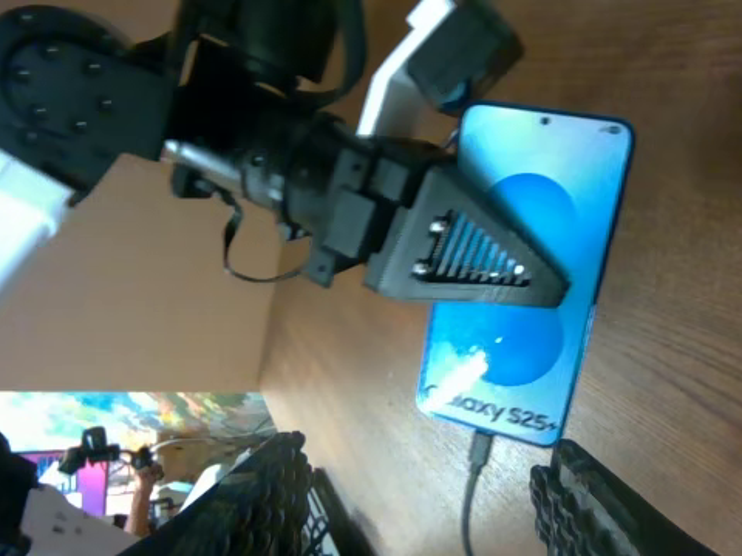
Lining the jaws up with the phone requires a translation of 5.0 centimeters right and 2.9 centimeters up.
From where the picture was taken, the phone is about 21.5 centimeters away.
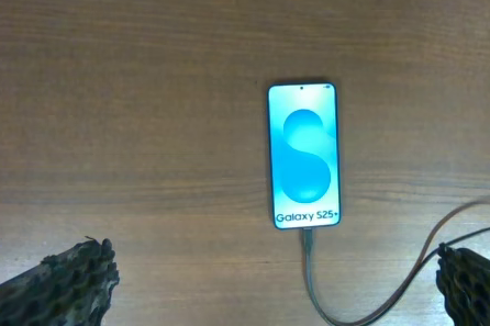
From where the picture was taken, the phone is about 38.9 centimeters away.
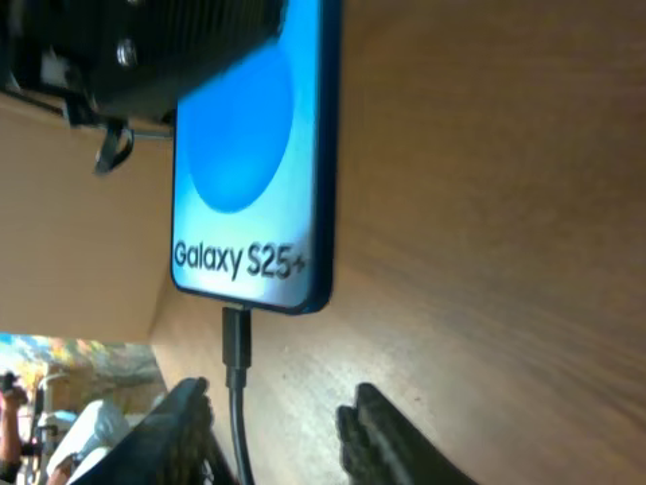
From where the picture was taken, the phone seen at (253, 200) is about 12.4 centimeters away.
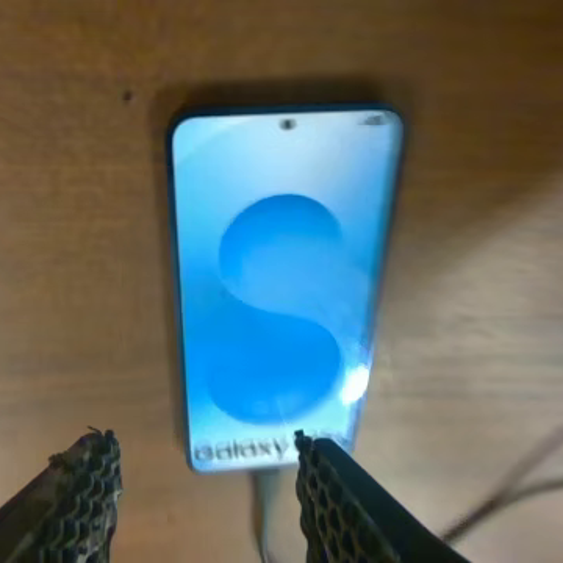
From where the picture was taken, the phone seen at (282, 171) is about 16.0 centimeters away.
